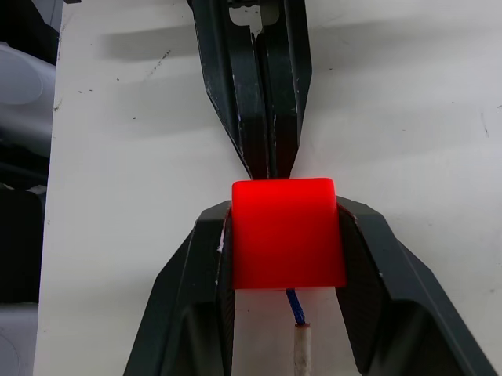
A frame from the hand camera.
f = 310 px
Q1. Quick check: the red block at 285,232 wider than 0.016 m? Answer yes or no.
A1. yes

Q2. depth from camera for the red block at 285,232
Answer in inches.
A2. 3.2 in

